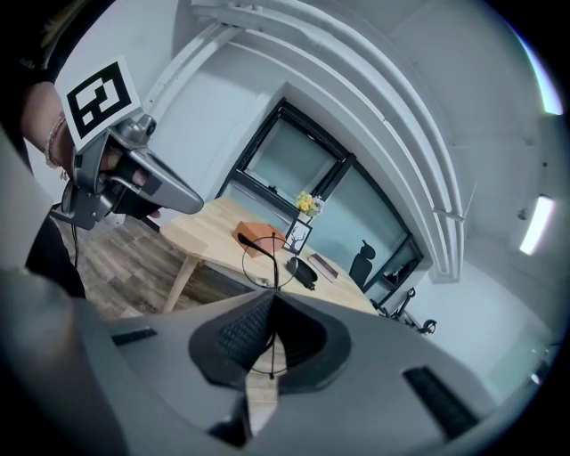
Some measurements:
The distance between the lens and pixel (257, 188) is 1.32 m.
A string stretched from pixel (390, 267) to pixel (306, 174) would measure 2.38 m.
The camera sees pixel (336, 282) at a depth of 0.85 m.
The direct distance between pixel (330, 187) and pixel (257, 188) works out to 0.76 m.
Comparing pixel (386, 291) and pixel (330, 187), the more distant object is pixel (386, 291).
